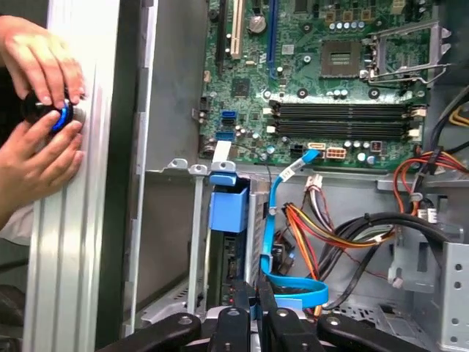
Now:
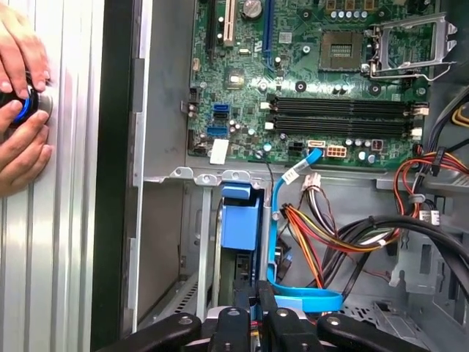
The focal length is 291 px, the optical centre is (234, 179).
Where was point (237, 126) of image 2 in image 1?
[242, 130]
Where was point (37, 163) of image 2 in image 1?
[70, 167]
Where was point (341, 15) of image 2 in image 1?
[339, 27]
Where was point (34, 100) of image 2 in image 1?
[70, 111]
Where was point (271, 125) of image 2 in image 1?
[273, 128]
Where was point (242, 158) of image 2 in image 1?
[248, 160]
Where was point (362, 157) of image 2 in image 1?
[361, 158]
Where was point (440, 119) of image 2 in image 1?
[439, 121]
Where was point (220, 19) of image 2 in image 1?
[228, 35]
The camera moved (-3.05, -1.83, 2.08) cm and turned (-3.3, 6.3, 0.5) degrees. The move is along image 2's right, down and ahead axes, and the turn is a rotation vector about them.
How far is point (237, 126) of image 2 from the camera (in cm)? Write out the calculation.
In image 1: (242, 130)
Lens distortion: small
Without the rotation = (242, 130) rotated by (3.3, -6.3, -0.5) degrees = (209, 112)
Parallax in x = 209 - 237 = -28 px
Pixels from centre = 209 - 234 = -25 px
Depth = (focal length * move right - pixels from centre * move ahead) / parallax = (291 * (-3.05) - (-25) * 2.08) / (-28) = (-887.55 - (-52)) / (-28) = -835.55 / (-28) = 29.8 cm
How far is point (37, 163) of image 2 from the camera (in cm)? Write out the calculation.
In image 1: (70, 167)
Lens distortion: small
Without the rotation = (70, 167) rotated by (3.3, -6.3, -0.5) degrees = (24, 150)
Parallax in x = 24 - 37 = -13 px
Pixels from centre = 24 - 234 = -210 px
Depth = (focal length * move right - pixels from centre * move ahead) / parallax = (291 * (-3.05) - (-210) * 2.08) / (-13) = (-887.55 - (-436.8)) / (-13) = -450.75 / (-13) = 34.7 cm
